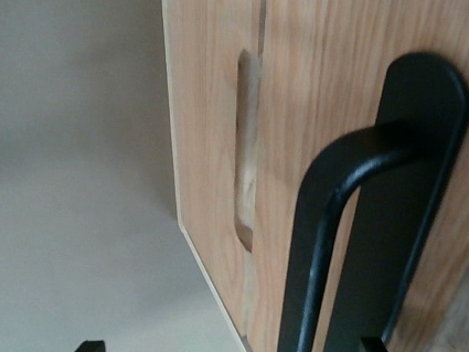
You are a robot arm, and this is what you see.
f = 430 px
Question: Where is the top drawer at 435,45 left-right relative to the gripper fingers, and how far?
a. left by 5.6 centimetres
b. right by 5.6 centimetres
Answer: b

